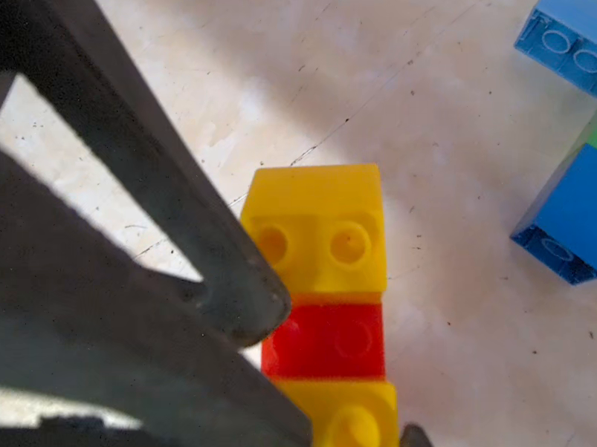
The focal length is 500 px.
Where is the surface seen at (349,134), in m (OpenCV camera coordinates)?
(0.025, -0.042, 0.242)

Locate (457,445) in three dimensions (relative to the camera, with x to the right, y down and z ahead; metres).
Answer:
(0.064, 0.083, 0.209)

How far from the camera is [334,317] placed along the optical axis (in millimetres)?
105

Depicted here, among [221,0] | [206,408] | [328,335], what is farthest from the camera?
[221,0]

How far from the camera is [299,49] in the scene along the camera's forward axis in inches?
10.01

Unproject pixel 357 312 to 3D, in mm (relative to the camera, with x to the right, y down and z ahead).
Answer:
(12, 17, 105)

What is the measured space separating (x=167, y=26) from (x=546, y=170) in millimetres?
204

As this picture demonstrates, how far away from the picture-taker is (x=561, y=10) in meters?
0.210

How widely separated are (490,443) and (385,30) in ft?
0.600

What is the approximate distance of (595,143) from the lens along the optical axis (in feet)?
0.646

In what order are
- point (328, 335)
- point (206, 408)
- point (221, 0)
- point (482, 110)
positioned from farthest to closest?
point (221, 0)
point (482, 110)
point (328, 335)
point (206, 408)

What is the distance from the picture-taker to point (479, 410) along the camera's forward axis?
211 millimetres

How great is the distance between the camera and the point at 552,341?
0.213 meters

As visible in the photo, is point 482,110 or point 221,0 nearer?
point 482,110

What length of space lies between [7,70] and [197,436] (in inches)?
2.04

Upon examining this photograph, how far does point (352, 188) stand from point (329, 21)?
168mm

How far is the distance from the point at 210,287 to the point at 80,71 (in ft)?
0.134

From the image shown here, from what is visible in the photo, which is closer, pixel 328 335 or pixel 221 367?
pixel 221 367

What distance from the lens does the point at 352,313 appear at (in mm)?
105

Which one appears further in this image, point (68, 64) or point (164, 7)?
point (164, 7)

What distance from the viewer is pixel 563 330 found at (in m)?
0.214

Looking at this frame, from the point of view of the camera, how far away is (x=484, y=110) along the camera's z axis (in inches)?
9.34

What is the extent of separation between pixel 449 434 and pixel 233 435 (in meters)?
0.169
